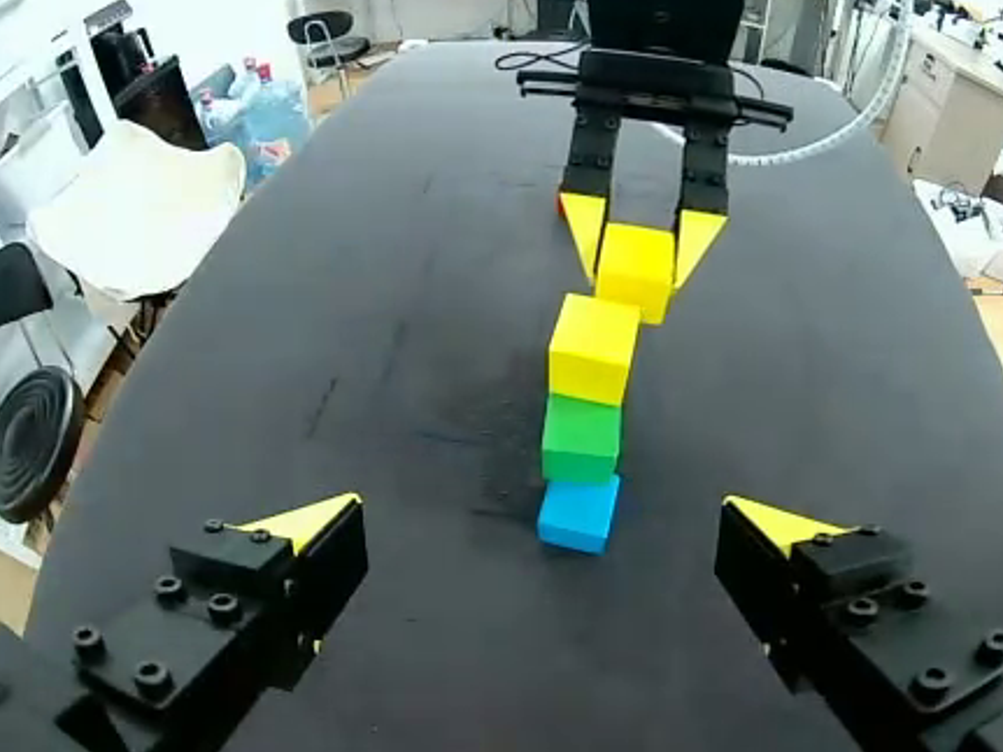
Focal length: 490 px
> Is the end yellow cube at <592, 348> narrow enough to fit between gripper fingers opened all the way to 0.069 m?
Yes
> Measured from the camera's view, what's the offset of the blue cube at <575, 513> from the green cube at <580, 431> in left/right, up/down and forward/back? Answer in m. Use signs: + is left and down and forward.
+0.001, +0.037, +0.007
> To head to the end yellow cube at <592, 348>, should the blue cube at <575, 513> move down or up in the image?
up
